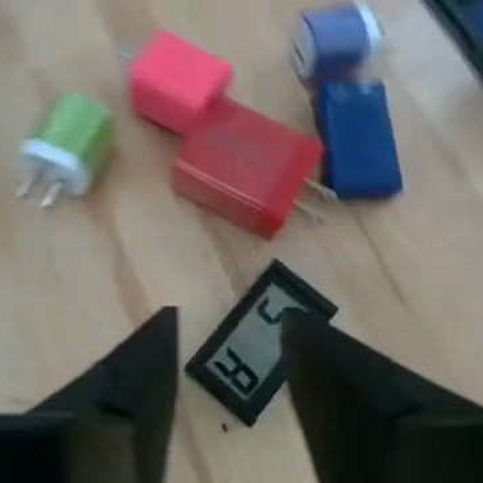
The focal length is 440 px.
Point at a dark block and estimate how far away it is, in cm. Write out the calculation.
Pixel: (259, 352)
Edges: (216, 399), (305, 283)
Size in the image = √((305 − 216)² + (399 − 283)²) = 146 px
Physical size ≈ 6.5 cm
Depth = focal length × physical size ÷ size in the image = 440 × 6.5 ÷ 146 = 19.6 cm
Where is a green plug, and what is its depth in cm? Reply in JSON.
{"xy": [67, 141], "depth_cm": 19.4}
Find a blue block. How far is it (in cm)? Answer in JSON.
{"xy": [356, 134], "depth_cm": 22.1}
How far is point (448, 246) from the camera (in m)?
0.224
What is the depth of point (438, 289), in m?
0.216
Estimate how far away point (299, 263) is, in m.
0.216
